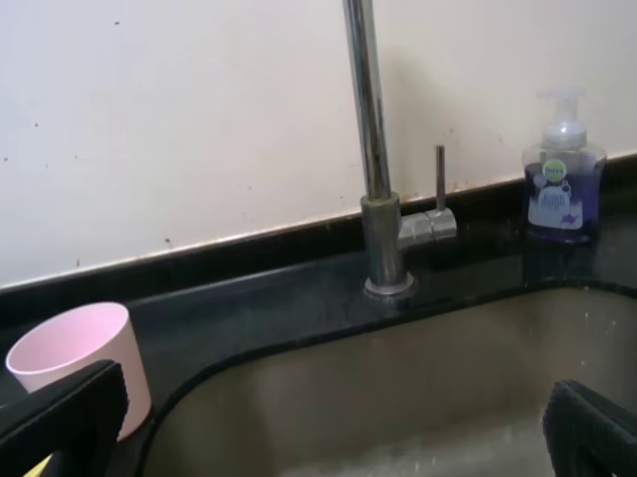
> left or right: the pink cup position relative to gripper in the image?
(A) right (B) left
B
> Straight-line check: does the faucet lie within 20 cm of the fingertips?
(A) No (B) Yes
A
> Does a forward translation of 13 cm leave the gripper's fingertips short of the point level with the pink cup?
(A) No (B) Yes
B
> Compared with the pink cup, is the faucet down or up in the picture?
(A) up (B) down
A
